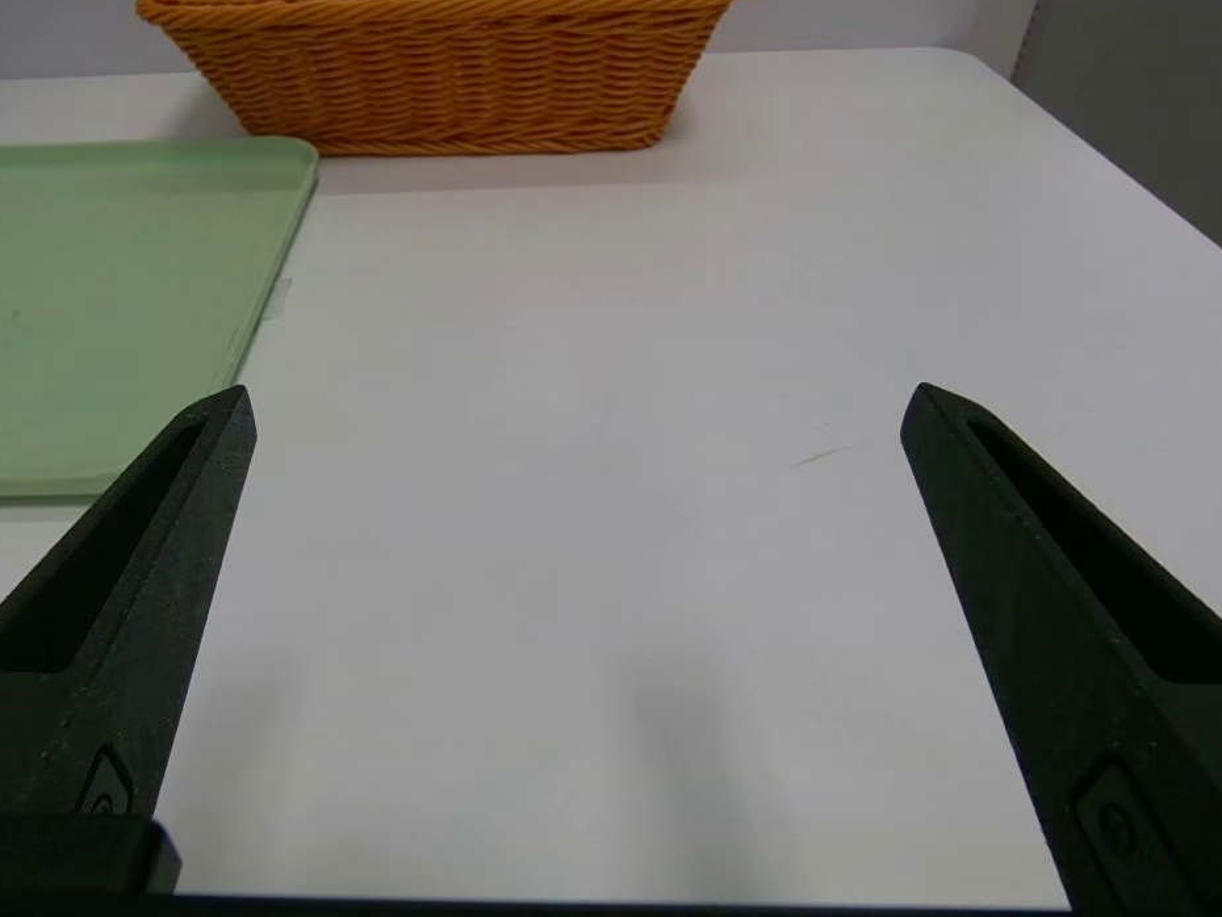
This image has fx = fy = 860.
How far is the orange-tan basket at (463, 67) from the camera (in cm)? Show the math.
Physical size ~ 24.3 cm
Edges: (195, 63), (695, 63)
Apparent size = 695 - 195 = 500 px
Depth = focal length * physical size / apparent size = 860 * 24.3 / 500 = 41.8 cm
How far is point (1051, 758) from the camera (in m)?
0.083
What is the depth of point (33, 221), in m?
0.414
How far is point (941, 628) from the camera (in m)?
0.221
